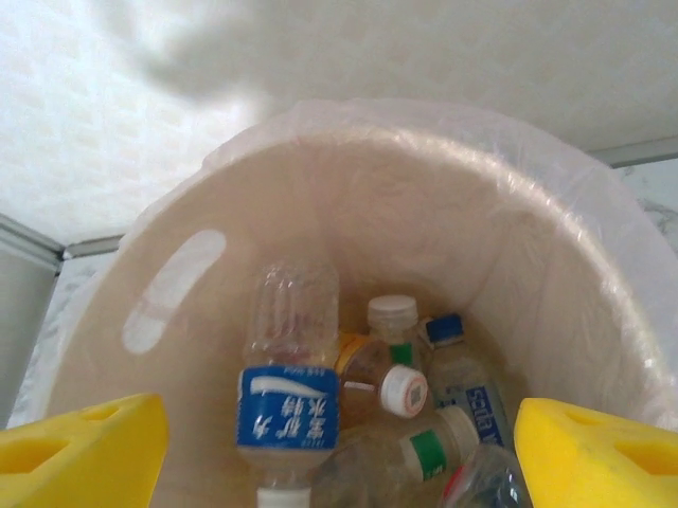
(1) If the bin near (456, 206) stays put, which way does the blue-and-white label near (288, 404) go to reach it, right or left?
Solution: Right
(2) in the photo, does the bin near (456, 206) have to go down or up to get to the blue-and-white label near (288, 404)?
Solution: Down
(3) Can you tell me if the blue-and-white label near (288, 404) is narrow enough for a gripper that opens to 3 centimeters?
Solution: No
